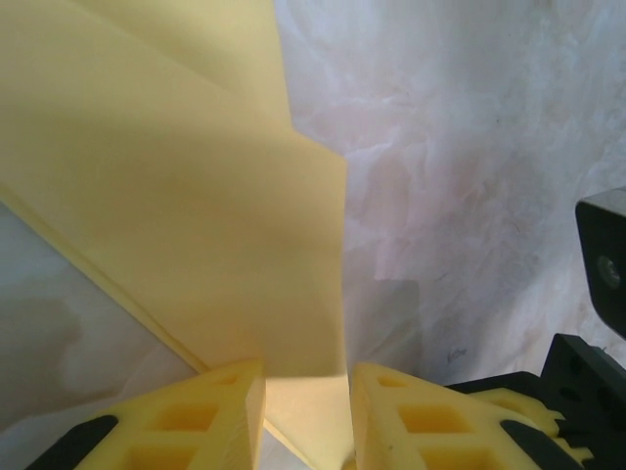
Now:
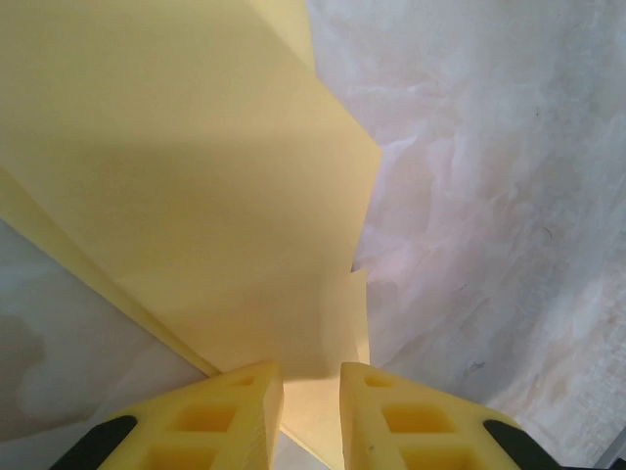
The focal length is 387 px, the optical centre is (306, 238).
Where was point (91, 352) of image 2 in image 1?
[119, 332]
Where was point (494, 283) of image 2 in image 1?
[470, 273]
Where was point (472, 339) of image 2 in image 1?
[453, 326]
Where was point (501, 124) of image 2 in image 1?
[466, 129]
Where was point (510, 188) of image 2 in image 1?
[478, 186]
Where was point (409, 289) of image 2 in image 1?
[393, 278]
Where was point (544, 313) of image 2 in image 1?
[518, 303]
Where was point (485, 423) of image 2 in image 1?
on the gripper
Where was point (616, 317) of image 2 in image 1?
[586, 307]
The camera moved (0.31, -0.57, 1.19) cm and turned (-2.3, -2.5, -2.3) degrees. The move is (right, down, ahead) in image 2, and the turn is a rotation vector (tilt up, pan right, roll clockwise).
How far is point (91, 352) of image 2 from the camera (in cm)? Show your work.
Match in image 1: (119, 332)
Lens distortion: small
Corrected for the turn = (119, 332) rotated by (2.3, 2.5, 2.3) degrees = (138, 307)
Parallax in x = 138 - 91 = 47 px
Pixels from centre = 138 - 306 = -168 px
Depth = (focal length * move right - pixels from centre * move ahead) / parallax = (387 * 0.31 - (-168) * 1.19) / 47 = (119.97 - (-199.92)) / 47 = 319.89 / 47 = 6.8 cm
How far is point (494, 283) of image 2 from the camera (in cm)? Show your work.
Match in image 1: (470, 273)
Lens distortion: small
Corrected for the turn = (470, 273) rotated by (2.3, 2.5, 2.3) degrees = (488, 265)
Parallax in y = 265 - 283 = -18 px
Pixels from centre = 265 - 238 = 27 px
Depth = (focal length * move down - pixels from centre * move ahead) / parallax = (387 * (-0.57) - 27 * 1.19) / (-18) = (-220.59 - 32.13) / (-18) = -252.72 / (-18) = 14.0 cm
